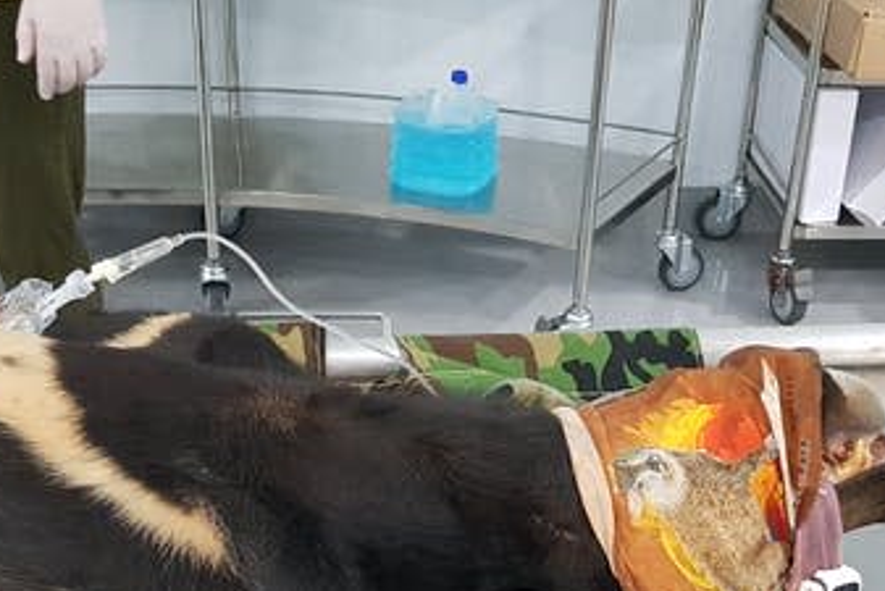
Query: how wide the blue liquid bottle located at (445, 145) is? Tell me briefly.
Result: 0.20 m, roughly.
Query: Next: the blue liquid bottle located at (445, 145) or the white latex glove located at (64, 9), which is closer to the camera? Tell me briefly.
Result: The white latex glove.
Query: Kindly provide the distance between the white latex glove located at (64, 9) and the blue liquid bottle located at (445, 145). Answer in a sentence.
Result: That's roughly 1.31 m.
